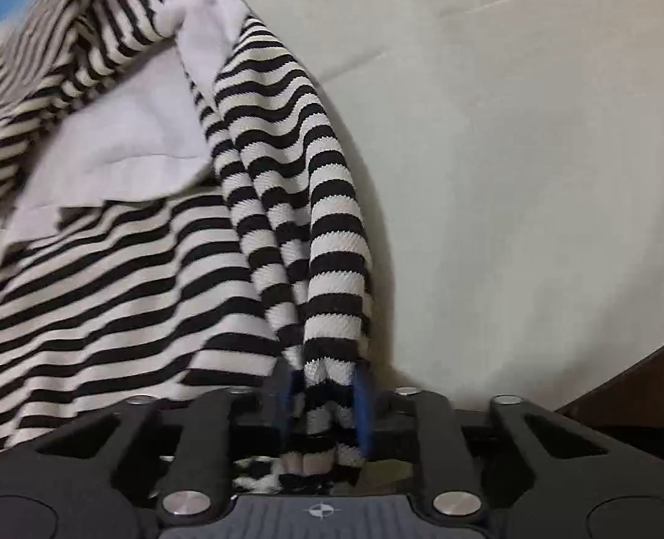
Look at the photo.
Relative to the camera, pixel column 252, row 114 sits at a depth of 7.7 inches.
For pixel column 496, row 260 versus pixel column 30, row 323, the deeper object is pixel column 30, row 323.
distance from pixel column 30, row 323 to pixel column 391, row 326 is roughly 7.4 inches
Measured from the camera, pixel column 390, row 372 is 7.0 inches away.
Pixel column 391, row 326 sits 7.2 inches from the camera.
